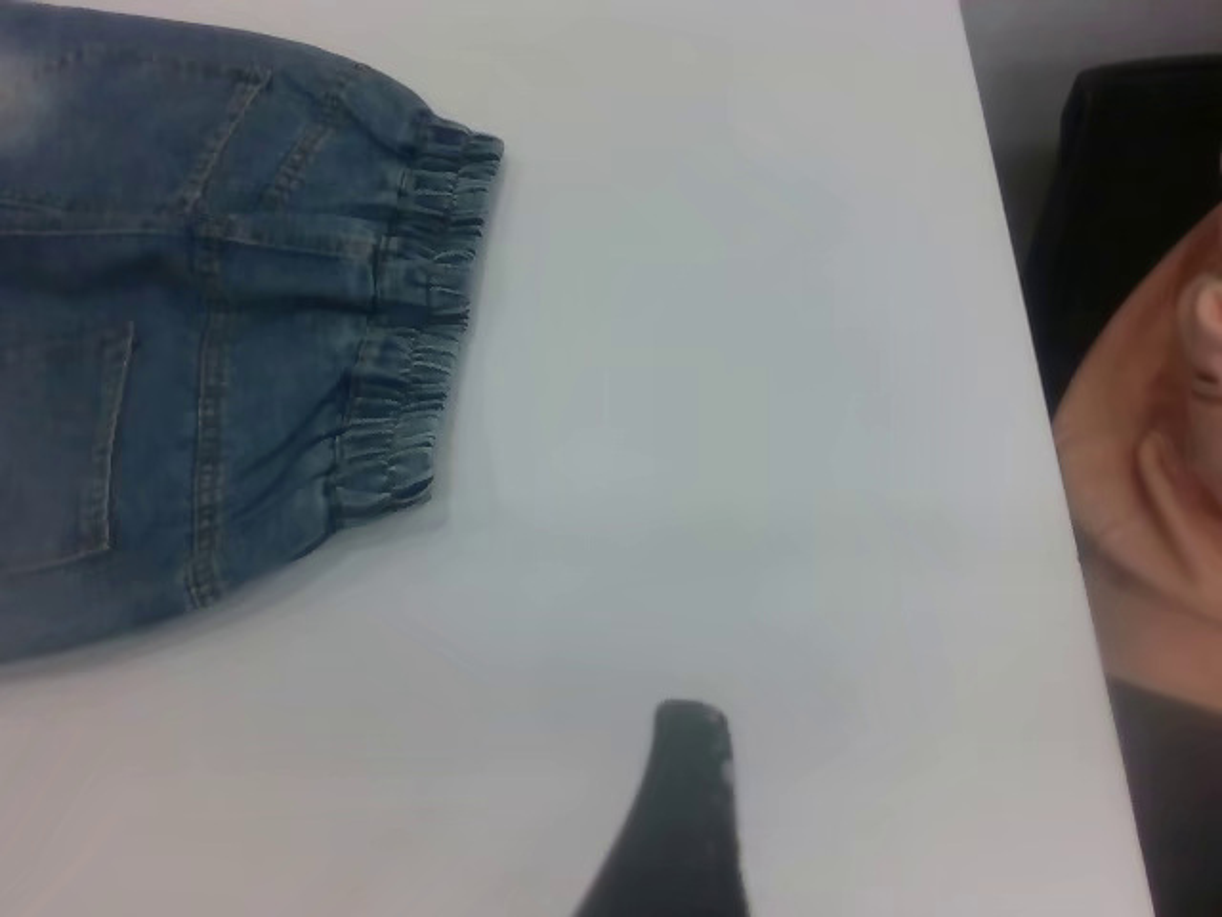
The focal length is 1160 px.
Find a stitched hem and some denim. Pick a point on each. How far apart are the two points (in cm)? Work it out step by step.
Stitched hem: at (430, 247), depth ~ 53.2 cm
Denim: at (243, 220), depth ~ 52.5 cm
Gap across the image ~ 8.3 cm
Depth gap = 53.2 - 52.5 = 0.7 cm
Total distance = sqrt(gap across the image**2 + depth gap**2) = sqrt(8.3**2 + 0.7**2) = 8.3 cm
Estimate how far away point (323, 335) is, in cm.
49.9
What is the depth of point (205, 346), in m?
0.498
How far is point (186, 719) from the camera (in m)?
0.427
